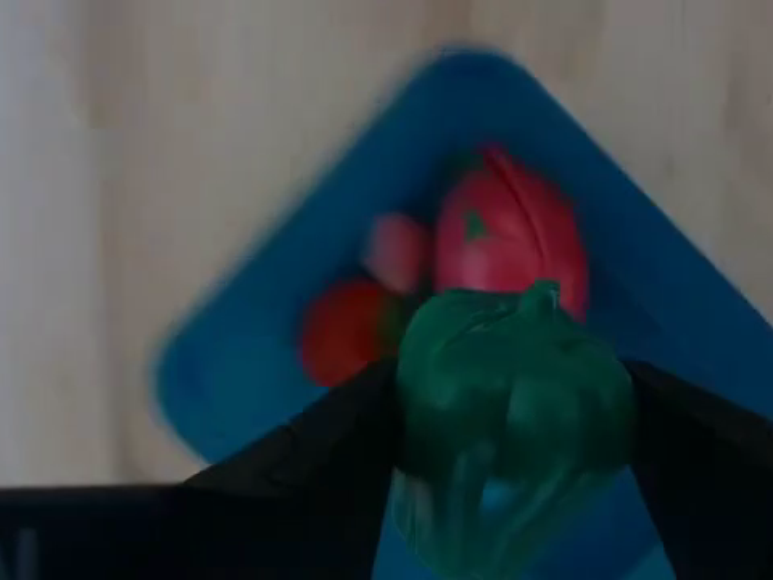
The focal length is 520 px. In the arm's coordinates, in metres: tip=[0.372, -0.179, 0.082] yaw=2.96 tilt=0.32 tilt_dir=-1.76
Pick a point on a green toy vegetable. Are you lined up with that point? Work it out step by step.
Green toy vegetable: at (509, 395)
Where the gripper would land: (509, 385)
Offset right in the picture ≈ -0.002 m
Offset up in the picture ≈ 0.003 m
Picture right, in the arm's axes = (cos(yaw), sin(yaw)) = (cos(2.96), sin(2.96)) = (-0.984, 0.181)
Picture up, in the arm's axes = (-sin(yaw), cos(yaw)) = (-0.181, -0.984)
Move = offset right × picture right + offset up × picture up = -0.002 × (-0.984, 0.181) + 0.003 × (-0.181, -0.984) = (0.001, -0.003) m
Target = tip + move = (0.372, -0.179) + (0.001, -0.003) = (0.373, -0.182) m
Distance to move = √(0.001² + (-0.003)²) = 0.003 m
Lined up (within 0.02 m)? 0.003 < 0.02, so yes
